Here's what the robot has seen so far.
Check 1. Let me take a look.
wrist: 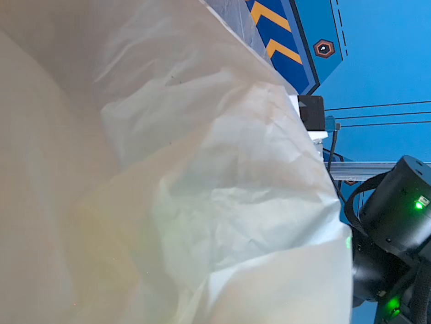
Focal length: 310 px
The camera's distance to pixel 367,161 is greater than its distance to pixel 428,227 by 72.0 cm.
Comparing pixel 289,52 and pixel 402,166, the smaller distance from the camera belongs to pixel 402,166.
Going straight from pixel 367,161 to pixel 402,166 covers 78.5 cm.
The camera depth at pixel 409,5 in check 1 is 51.8 cm.
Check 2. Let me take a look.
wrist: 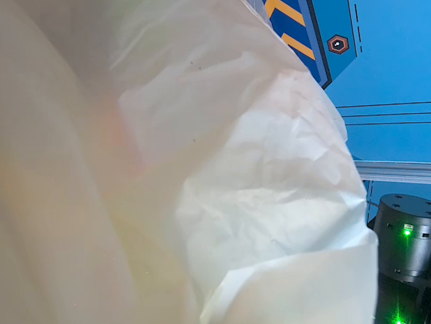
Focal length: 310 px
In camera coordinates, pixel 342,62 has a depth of 66.7 cm.
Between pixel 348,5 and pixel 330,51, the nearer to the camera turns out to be pixel 348,5.
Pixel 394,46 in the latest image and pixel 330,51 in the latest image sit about 12.8 cm from each other.
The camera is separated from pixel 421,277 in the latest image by 23.7 cm.
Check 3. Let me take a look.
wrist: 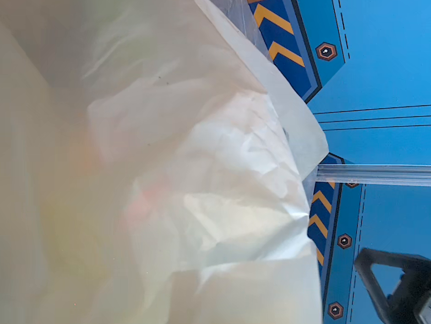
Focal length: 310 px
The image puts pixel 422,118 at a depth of 69.8 cm.
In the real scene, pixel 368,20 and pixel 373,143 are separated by 37.5 cm, point to point.
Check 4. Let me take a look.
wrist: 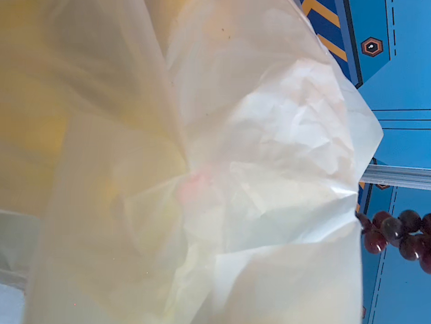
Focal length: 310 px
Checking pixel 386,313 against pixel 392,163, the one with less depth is pixel 386,313.
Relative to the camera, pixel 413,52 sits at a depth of 59.1 cm.
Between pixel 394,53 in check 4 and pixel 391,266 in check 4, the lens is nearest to pixel 394,53 in check 4.
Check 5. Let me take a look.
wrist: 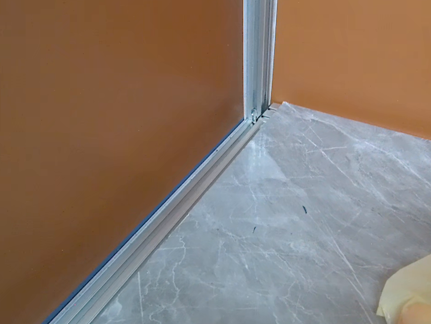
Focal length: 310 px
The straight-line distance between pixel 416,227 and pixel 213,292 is 23.5 cm.
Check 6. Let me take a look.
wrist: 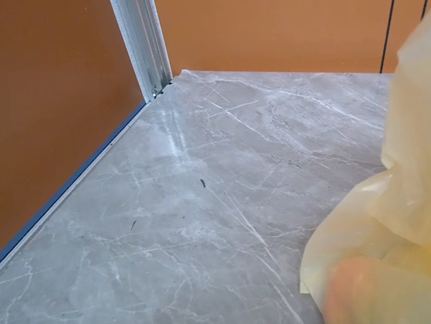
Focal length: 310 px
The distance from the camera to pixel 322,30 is 41.5 cm.
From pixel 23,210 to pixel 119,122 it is 17.0 cm.
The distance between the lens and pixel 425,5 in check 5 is 39.7 cm.
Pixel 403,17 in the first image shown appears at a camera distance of 53.7 cm.
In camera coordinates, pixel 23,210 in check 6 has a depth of 33.6 cm.
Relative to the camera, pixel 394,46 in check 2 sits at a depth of 58.8 cm.
